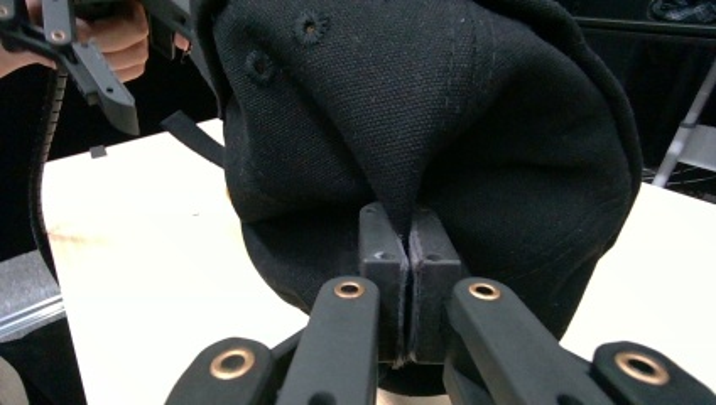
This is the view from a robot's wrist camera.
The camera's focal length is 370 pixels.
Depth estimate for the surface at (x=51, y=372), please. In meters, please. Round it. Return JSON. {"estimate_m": 0.36}
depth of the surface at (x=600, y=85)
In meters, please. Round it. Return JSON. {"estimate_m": 0.10}
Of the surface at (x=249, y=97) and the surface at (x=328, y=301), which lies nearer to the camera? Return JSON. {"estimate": "surface at (x=328, y=301)"}
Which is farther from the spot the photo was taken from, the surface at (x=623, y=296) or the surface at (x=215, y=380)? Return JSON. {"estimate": "surface at (x=623, y=296)"}
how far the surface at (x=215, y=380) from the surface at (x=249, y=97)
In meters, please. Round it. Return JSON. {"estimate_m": 0.07}
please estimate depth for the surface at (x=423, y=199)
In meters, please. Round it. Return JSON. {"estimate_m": 0.11}
